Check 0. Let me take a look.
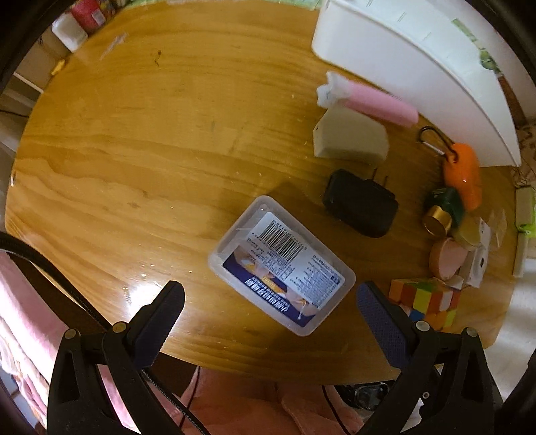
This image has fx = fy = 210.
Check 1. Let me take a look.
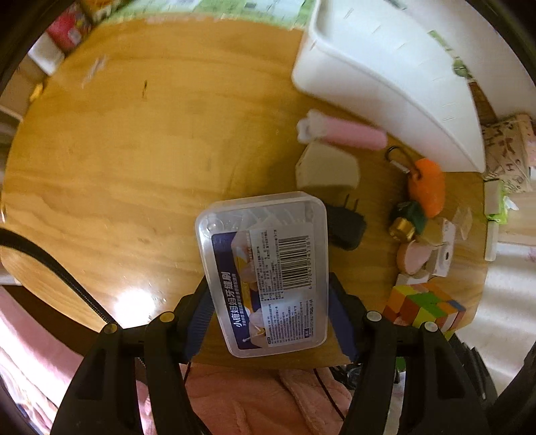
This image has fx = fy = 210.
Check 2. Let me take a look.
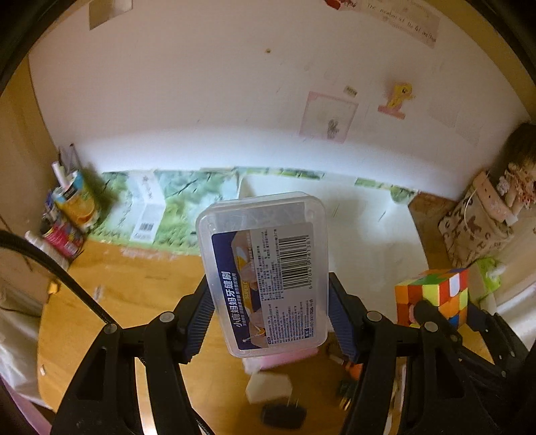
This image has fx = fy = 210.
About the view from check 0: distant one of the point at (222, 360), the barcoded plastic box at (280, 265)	point at (222, 360)
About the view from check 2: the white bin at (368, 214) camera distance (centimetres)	39.2
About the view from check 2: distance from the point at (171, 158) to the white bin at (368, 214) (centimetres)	38.9
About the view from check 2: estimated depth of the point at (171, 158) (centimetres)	30.0
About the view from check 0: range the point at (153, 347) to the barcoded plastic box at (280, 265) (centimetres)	8.2
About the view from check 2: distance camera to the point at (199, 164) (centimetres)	31.2
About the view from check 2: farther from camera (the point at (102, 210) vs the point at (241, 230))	point at (102, 210)
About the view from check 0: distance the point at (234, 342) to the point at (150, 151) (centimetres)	18.6
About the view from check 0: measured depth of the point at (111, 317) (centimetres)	14.9
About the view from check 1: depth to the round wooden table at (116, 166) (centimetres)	16.0
